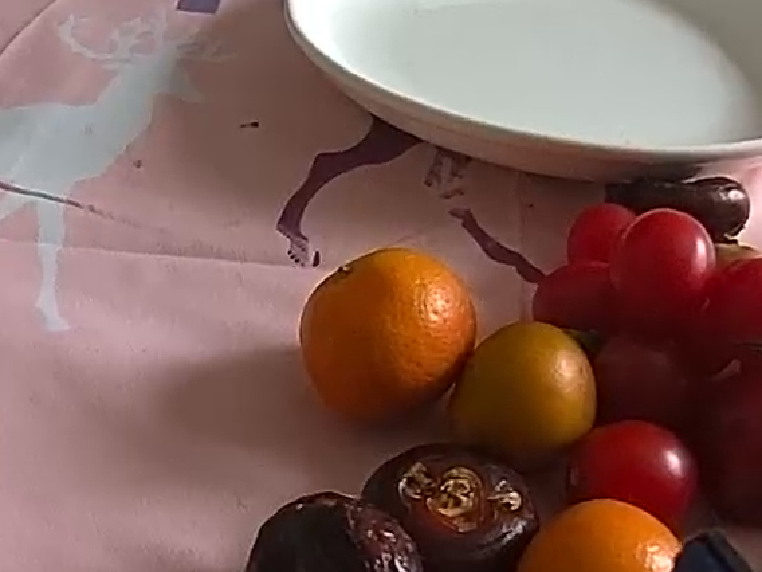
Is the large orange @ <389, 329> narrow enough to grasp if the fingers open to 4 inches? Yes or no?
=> yes
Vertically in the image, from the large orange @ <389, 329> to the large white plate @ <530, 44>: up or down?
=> up
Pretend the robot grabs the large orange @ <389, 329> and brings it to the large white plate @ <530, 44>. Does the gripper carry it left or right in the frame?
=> right
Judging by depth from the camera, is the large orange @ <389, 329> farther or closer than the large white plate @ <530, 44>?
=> closer
